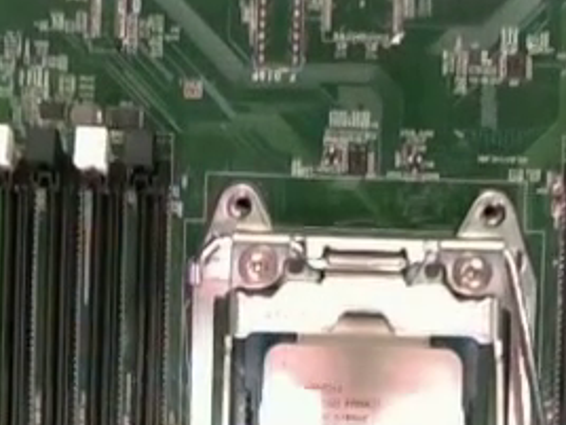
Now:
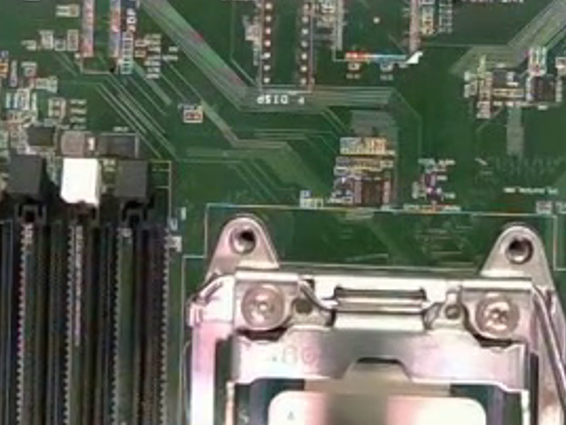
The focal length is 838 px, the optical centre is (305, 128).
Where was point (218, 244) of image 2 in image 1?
[217, 209]
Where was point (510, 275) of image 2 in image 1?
[484, 237]
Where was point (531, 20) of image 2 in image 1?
[503, 3]
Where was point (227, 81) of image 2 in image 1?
[224, 59]
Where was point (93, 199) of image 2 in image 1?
[103, 166]
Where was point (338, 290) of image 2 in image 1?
[327, 251]
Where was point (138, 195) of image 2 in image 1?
[144, 162]
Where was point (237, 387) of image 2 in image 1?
[234, 341]
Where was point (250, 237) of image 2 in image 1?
[246, 203]
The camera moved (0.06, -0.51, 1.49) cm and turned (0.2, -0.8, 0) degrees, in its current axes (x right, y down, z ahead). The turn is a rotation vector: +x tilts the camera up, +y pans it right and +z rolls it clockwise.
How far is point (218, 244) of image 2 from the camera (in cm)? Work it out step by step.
Same point in image 1: (217, 209)
Lens distortion: small
Corrected for the turn = (217, 209) rotated by (-0.2, 0.8, 0) degrees = (229, 212)
Disparity in y = 212 - 244 = -32 px
Pixels from centre = 212 - 128 = 84 px
Depth = (focal length × move down - pixels from centre × move ahead) / disparity = (838 × (-0.51) - 84 × 1.49) / (-32) = (-427.38 - 125.16) / (-32) = -552.54 / (-32) = 17.3 cm
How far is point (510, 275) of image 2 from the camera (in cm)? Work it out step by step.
Same point in image 1: (484, 237)
Lens distortion: small
Corrected for the turn = (484, 237) rotated by (-0.2, 0.8, 0) degrees = (496, 240)
Disparity in y = 240 - 275 = -35 px
Pixels from centre = 240 - 128 = 112 px
Depth = (focal length × move down - pixels from centre × move ahead) / disparity = (838 × (-0.51) - 112 × 1.49) / (-35) = (-427.38 - 166.88) / (-35) = -594.26 / (-35) = 17.0 cm
